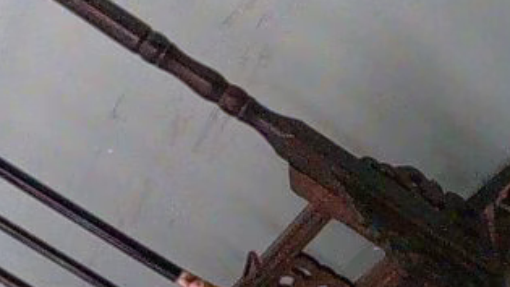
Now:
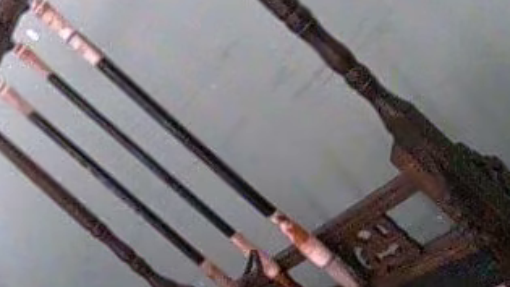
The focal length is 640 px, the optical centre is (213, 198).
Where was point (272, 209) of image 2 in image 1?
[178, 272]
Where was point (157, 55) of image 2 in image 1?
[43, 129]
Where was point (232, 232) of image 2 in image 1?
out of view
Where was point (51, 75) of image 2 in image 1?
out of view
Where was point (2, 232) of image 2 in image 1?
out of view
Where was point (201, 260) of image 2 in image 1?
out of view
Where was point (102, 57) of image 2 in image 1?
out of view
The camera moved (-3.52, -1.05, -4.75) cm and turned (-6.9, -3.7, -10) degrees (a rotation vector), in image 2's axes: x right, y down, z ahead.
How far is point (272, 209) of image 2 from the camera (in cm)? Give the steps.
Same point in image 1: (178, 272)
Lens distortion: small
Without the rotation = (178, 272) rotated by (6.9, 3.7, 10) degrees = (214, 191)
Shift in x = 214 - 272 = -58 px
Pixels from centre = 214 - 213 = 1 px
Depth = (focal length × move right - pixels from centre × move ahead) / shift = (640 × (-3.52) - 1 × (-4.75)) / (-58) = (-2252.8 - (-4.75)) / (-58) = -2248.05 / (-58) = 38.8 cm
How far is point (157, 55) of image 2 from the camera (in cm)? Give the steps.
Same point in image 1: (43, 129)
Lens distortion: small
Without the rotation = (43, 129) rotated by (6.9, 3.7, 10) degrees = (104, 26)
Shift in x = 104 - 157 = -53 px
Pixels from centre = 104 - 213 = -109 px
Depth = (focal length × move right - pixels from centre × move ahead) / shift = (640 × (-3.52) - (-109) × (-4.75)) / (-53) = (-2252.8 - 517.75) / (-53) = -2770.55 / (-53) = 52.3 cm
